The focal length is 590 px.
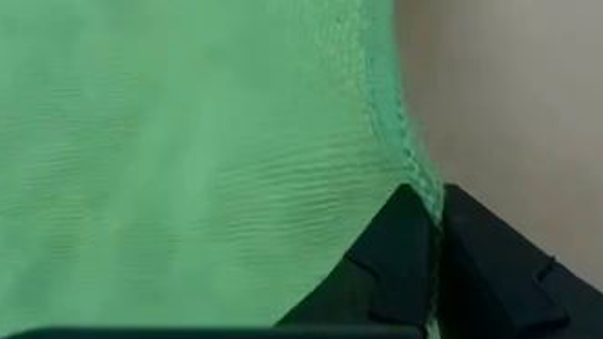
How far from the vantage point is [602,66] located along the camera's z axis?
17.4 centimetres

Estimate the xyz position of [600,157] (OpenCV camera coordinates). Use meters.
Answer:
(0.093, -0.003, 0.173)

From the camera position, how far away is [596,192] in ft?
0.569

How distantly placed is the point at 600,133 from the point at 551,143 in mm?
15

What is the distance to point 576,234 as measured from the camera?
17.5 cm

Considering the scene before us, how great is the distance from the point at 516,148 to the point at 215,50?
0.372ft

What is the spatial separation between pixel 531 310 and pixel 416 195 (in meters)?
0.038

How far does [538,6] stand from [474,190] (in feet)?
0.209

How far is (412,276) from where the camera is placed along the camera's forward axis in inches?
2.76

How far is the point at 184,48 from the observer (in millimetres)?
225

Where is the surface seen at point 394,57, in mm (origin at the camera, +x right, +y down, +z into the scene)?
(31, -38, 194)

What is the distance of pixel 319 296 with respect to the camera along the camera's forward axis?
0.067 meters

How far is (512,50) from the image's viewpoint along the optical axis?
0.601 feet

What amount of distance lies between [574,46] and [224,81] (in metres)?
0.122

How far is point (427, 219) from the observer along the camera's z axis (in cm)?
8.7

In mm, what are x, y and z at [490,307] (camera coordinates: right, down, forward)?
(22, 16, 66)

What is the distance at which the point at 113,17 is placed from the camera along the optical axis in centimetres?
23.5
